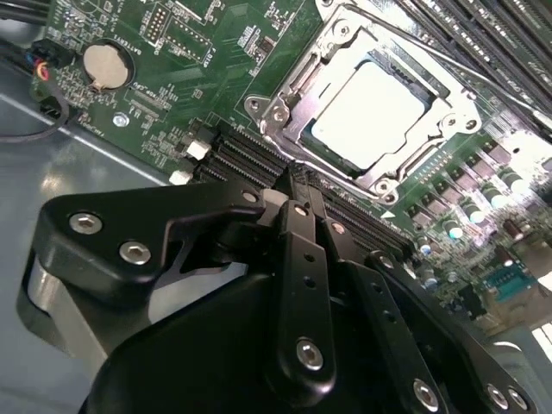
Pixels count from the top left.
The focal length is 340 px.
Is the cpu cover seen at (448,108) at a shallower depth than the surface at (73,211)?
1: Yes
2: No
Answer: 2
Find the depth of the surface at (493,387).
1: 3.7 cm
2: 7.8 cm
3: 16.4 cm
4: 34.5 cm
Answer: 2
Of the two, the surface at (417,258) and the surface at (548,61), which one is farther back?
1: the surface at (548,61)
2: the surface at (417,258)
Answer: 2
